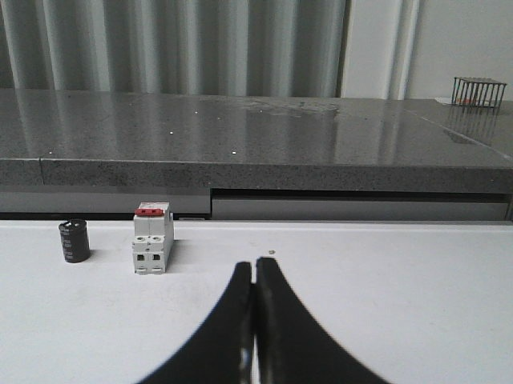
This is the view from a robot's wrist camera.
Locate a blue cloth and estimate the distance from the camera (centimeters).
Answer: can't see any blue cloth
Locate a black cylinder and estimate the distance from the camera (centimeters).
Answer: (73, 241), 47.1cm
